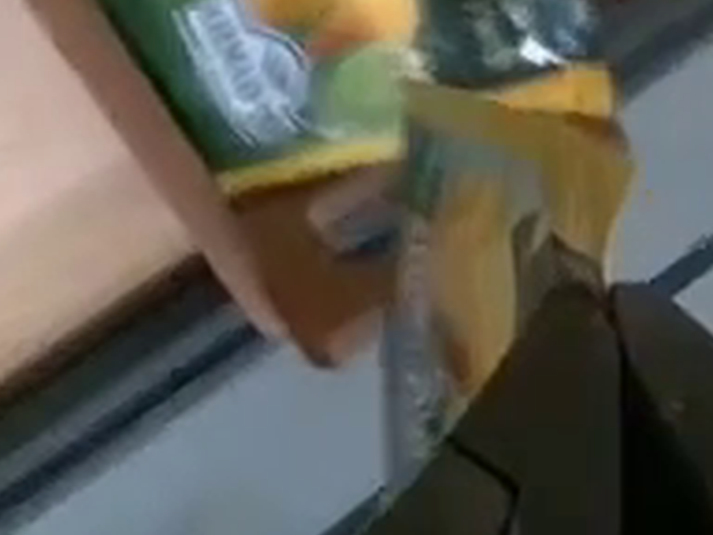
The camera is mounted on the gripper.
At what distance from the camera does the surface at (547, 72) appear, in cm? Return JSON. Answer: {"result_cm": 20}
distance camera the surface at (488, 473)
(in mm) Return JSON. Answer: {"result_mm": 71}
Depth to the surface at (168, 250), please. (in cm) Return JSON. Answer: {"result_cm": 26}
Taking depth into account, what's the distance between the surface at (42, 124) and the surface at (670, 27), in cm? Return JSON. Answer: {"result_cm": 14}
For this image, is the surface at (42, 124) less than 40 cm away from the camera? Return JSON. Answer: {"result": true}
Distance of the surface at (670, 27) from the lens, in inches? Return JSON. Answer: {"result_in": 11}
